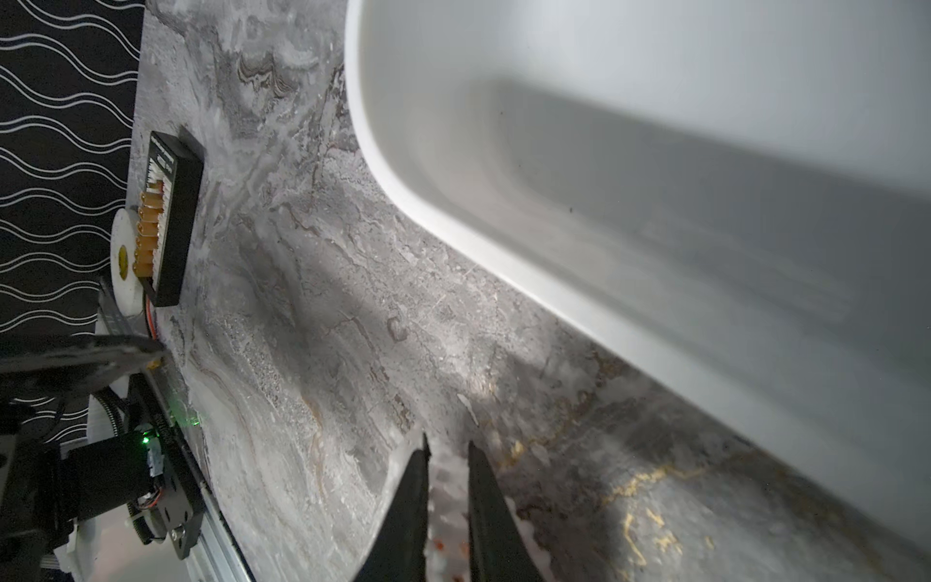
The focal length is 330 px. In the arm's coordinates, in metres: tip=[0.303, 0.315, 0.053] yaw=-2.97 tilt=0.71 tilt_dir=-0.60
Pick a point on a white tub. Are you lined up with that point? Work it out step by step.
White tub: at (670, 160)
Going straight down, the gripper lands at: (510, 418)
Error right in the picture ≈ 0.055 m
Error up in the picture ≈ 0.087 m
Picture right, in the arm's axes = (cos(yaw), sin(yaw)) = (cos(-2.97), sin(-2.97)) = (-0.985, -0.171)
Picture up, in the arm's axes = (-sin(yaw), cos(yaw)) = (0.171, -0.985)
Move = error right × picture right + error up × picture up = 0.055 × (-0.985, -0.171) + 0.087 × (0.171, -0.985) = (-0.039, -0.095) m
Goal = tip + move = (0.303, 0.315) + (-0.039, -0.095) = (0.264, 0.220) m
Distance to move = √((-0.039)² + (-0.095)²) = 0.103 m
Lined up (within 0.02 m)? 0.103 ≥ 0.02, so no
